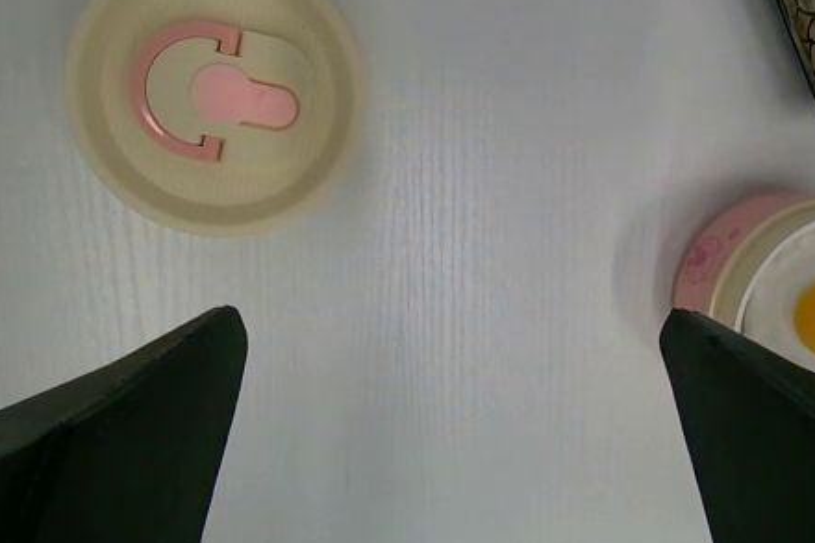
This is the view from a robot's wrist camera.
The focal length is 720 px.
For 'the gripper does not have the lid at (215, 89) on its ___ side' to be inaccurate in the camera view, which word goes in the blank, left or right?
left

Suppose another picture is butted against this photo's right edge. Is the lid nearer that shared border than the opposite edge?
no

